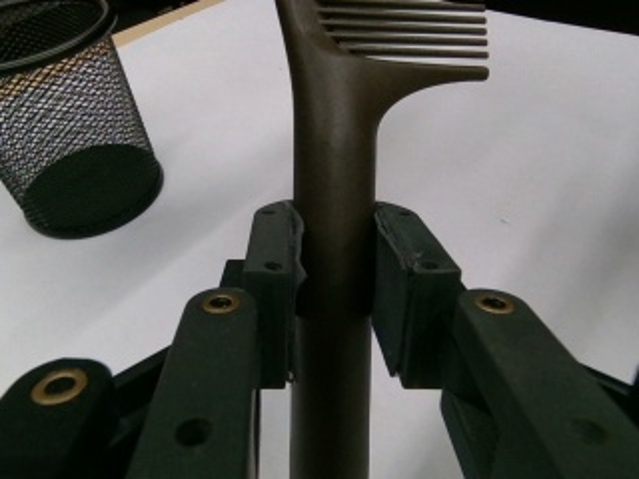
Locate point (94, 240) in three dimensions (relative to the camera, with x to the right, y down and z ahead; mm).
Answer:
(-123, 1, 230)

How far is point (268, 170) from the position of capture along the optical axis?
0.879ft

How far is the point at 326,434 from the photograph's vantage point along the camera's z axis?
8.9 cm

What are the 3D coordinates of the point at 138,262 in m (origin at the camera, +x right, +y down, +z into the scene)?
(-0.093, 0.012, 0.219)

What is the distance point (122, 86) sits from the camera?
212 millimetres

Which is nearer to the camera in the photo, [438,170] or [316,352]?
[316,352]

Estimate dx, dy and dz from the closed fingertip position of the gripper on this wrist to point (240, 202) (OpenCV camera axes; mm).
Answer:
(-52, -28, 136)

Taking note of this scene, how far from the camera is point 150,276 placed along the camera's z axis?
213 mm

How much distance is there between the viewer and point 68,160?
200 millimetres

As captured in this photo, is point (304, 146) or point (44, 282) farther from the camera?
point (44, 282)

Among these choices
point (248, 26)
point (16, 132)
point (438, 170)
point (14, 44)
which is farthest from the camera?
point (248, 26)

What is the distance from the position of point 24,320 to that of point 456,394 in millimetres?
202

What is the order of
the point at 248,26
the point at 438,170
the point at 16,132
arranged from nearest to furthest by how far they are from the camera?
the point at 16,132
the point at 438,170
the point at 248,26

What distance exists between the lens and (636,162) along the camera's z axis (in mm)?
266

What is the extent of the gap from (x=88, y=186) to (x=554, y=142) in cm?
27.8

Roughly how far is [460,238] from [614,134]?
0.148m

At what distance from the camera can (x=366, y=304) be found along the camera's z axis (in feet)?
0.311

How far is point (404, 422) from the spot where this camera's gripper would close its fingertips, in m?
0.084

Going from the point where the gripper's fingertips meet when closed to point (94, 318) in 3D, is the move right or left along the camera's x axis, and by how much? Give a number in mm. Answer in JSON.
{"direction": "left", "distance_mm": 111}

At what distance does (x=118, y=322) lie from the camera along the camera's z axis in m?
0.194

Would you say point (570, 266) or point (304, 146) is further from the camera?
point (570, 266)

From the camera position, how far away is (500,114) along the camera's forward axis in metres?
0.304

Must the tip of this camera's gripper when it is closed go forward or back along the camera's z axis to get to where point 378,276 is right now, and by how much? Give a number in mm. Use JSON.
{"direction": "back", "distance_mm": 22}

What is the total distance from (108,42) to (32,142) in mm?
58

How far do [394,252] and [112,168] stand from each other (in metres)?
0.187

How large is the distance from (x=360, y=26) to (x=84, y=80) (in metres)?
0.148

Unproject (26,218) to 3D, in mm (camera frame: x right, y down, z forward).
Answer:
(-166, -12, 237)
